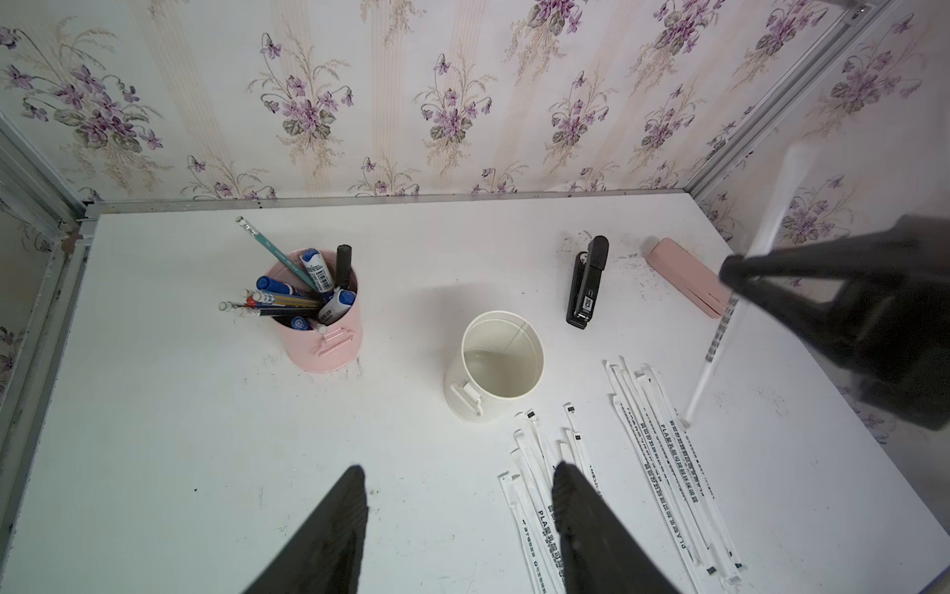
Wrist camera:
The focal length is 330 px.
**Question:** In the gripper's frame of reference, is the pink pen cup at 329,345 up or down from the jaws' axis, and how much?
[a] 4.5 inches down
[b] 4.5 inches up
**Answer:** [a] 4.5 inches down

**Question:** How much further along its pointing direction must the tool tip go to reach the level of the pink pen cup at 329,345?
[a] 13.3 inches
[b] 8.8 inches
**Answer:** [b] 8.8 inches

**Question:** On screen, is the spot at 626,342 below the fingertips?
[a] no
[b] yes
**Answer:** [a] no

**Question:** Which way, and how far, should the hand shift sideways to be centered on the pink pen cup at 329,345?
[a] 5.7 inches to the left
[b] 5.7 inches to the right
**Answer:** [a] 5.7 inches to the left

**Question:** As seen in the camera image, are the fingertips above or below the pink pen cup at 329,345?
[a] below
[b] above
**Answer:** [a] below

